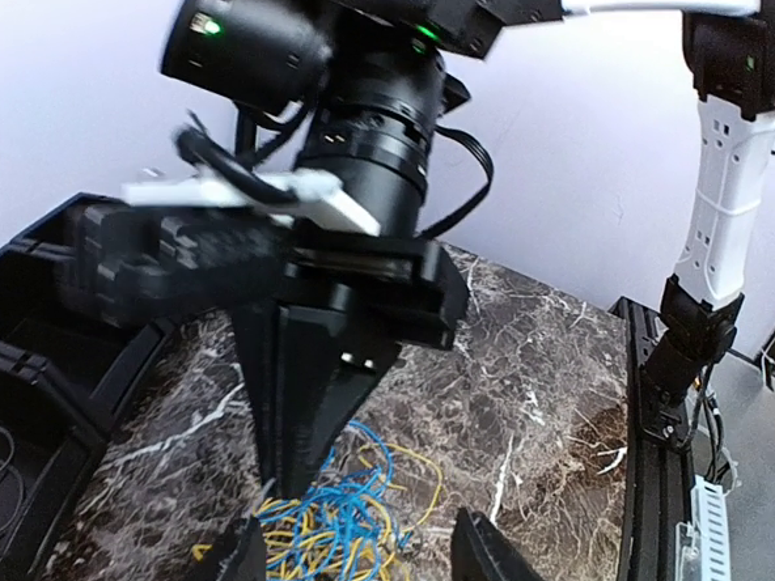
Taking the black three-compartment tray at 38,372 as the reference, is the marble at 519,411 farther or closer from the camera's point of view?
farther
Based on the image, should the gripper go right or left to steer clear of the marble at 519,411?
left
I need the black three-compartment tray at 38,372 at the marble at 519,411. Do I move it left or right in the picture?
right
